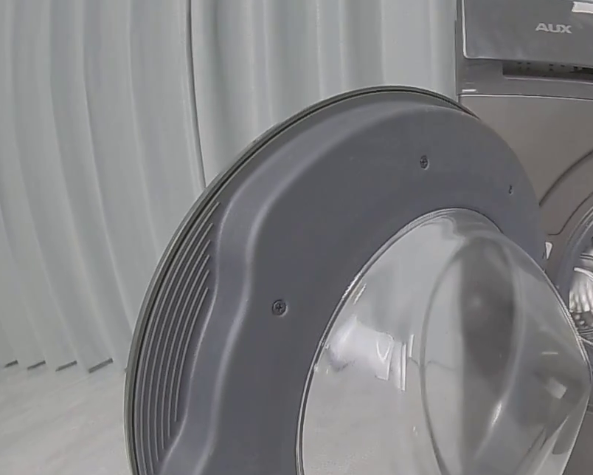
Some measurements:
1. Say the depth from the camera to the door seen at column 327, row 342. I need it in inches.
Approx. 8.1 in
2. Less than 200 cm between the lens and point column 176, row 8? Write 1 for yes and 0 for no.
1
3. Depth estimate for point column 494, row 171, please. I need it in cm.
Approx. 28.6 cm
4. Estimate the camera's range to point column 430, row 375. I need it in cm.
Approx. 19.3 cm
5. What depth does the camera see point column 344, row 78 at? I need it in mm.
Approx. 960 mm
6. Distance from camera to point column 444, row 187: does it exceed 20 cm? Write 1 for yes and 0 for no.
1
